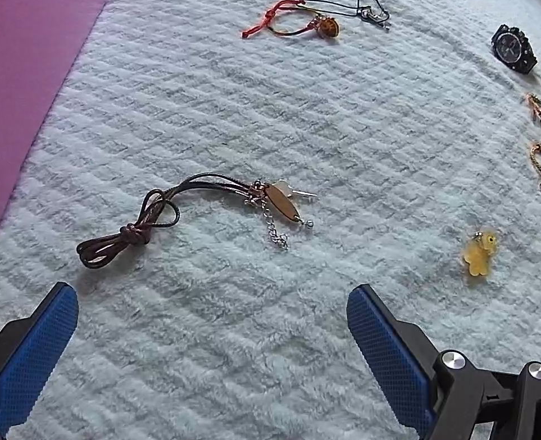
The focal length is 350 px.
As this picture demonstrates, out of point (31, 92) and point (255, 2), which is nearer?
point (31, 92)

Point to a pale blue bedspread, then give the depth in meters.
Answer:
(213,404), 0.123 meters

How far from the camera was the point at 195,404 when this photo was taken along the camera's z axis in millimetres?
122

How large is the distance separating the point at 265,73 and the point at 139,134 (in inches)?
4.04

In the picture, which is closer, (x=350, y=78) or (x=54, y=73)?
(x=54, y=73)

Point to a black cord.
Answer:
(321, 4)

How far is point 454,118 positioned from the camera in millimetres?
236

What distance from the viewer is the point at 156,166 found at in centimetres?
18.0

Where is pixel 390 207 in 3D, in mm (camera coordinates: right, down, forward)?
(67, -6, 185)

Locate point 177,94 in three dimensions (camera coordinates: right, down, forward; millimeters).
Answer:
(-60, -83, 212)

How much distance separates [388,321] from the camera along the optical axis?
0.096m

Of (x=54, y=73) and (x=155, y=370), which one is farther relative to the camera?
(x=54, y=73)

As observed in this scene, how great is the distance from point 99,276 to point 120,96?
130 mm

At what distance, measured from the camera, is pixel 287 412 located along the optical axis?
0.124 metres

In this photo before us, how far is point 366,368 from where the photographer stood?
13.8 cm

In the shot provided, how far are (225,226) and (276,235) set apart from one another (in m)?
0.025

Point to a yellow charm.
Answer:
(478, 253)

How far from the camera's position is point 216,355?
13.3cm

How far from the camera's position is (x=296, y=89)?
0.227 meters

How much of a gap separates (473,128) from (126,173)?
254mm
